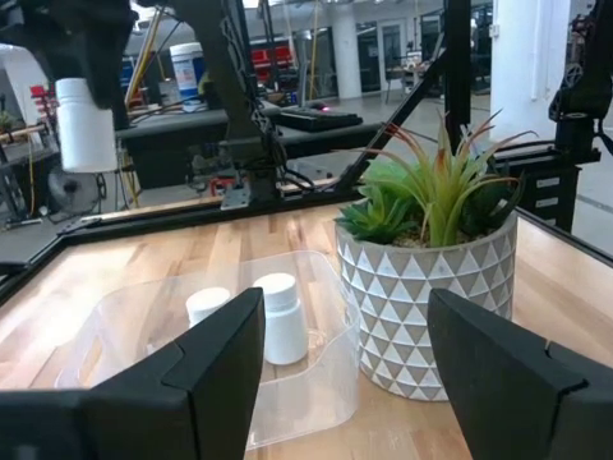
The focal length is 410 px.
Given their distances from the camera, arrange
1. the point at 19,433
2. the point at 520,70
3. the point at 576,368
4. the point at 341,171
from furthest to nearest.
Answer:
the point at 520,70 → the point at 341,171 → the point at 576,368 → the point at 19,433

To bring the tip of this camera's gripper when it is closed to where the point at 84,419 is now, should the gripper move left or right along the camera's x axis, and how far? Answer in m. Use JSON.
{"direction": "left", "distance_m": 0.031}

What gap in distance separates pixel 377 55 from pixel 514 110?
1.357 meters

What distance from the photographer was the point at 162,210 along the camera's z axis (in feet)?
2.671

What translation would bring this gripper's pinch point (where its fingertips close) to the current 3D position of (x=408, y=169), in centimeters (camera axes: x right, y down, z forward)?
(5.7, -6.1, 16.9)

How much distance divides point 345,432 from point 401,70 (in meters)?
4.083

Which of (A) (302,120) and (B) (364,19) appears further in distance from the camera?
(B) (364,19)

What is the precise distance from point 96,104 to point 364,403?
31.9cm

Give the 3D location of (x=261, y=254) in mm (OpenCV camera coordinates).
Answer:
(-67, 37, 615)

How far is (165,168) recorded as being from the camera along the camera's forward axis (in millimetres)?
1224

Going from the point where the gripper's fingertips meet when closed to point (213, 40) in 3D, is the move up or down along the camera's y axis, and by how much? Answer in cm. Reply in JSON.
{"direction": "up", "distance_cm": 29.1}

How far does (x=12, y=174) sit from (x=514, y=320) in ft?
13.577

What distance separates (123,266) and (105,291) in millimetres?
75

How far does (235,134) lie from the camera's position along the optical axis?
0.697 meters

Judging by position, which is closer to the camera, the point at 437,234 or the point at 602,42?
the point at 437,234

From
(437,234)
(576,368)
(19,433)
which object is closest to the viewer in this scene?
(19,433)

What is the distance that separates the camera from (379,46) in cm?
385.2

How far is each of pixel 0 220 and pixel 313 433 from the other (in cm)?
434.2

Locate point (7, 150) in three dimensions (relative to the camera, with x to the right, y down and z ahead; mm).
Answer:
(-2764, -736, 3808)

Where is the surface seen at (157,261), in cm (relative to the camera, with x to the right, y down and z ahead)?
(-23.1, 4.9, 64.2)

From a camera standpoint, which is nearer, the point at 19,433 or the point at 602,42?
the point at 19,433

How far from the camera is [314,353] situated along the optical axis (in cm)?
38.3

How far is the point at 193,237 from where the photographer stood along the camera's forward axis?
28.14 inches

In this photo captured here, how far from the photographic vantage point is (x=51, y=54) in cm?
32.8

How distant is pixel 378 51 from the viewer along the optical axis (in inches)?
152.03

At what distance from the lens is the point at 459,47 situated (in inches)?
27.96

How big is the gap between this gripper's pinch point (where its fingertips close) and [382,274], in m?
0.179
